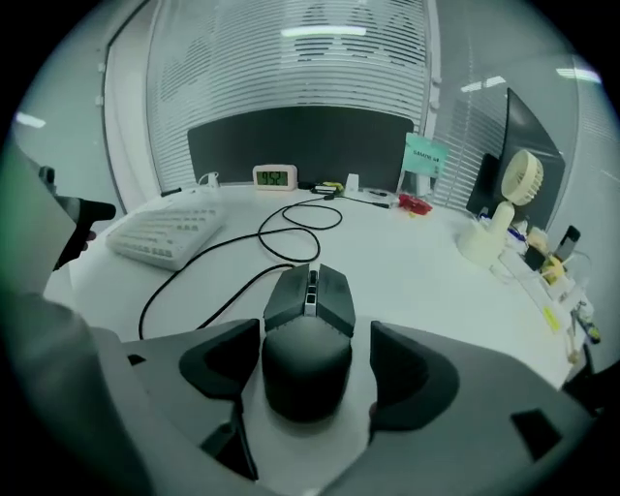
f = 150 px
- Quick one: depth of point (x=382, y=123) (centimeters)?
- 32.8cm
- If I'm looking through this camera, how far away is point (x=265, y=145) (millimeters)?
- 420mm
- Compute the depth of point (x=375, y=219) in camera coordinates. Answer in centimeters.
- 30.0cm
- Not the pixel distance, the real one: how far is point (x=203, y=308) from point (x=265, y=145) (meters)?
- 0.500m
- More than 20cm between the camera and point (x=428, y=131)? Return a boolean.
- true
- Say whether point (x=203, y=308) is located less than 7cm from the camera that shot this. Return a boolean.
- false
